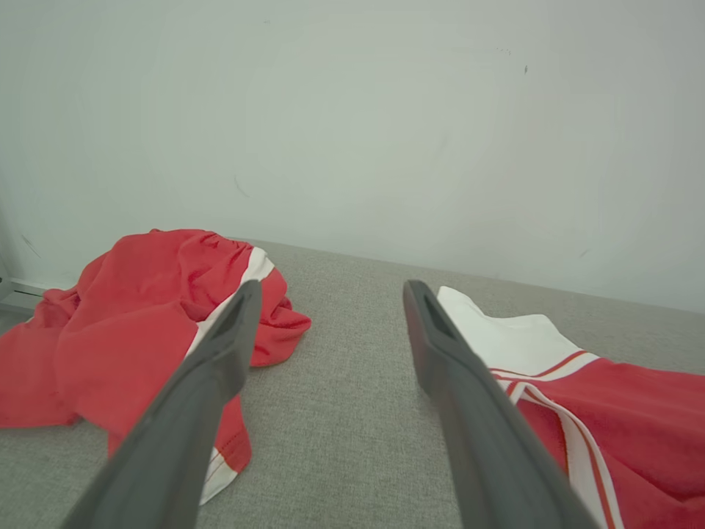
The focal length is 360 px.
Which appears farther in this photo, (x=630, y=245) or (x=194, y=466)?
(x=630, y=245)

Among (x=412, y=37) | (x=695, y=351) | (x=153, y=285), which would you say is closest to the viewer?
(x=153, y=285)

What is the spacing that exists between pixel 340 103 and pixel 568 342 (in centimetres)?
39.3

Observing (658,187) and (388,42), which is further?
(658,187)

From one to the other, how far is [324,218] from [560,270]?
38.2 centimetres

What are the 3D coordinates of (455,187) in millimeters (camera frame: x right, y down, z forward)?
(150, -113, 534)

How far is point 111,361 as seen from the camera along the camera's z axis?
0.185 meters

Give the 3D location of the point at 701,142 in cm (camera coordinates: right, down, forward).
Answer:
(46.9, -16.3, 48.5)

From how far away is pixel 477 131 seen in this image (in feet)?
1.627

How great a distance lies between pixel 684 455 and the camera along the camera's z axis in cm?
19.5

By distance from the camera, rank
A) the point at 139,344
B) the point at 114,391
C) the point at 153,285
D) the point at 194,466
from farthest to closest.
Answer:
1. the point at 153,285
2. the point at 139,344
3. the point at 114,391
4. the point at 194,466

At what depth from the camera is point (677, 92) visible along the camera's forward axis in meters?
0.459

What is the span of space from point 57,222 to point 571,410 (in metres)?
0.788

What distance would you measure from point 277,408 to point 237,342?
157mm

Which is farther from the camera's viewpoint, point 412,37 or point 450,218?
point 450,218

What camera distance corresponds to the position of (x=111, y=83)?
0.490 meters

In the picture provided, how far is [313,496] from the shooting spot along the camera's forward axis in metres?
0.182

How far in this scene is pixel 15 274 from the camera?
2.190 feet

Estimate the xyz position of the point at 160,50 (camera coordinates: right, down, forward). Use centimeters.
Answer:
(-26.8, -30.0, 46.7)

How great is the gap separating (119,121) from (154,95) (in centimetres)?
7.7

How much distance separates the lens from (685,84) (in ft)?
1.488

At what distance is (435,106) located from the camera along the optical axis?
0.484 meters

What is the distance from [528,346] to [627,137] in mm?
387
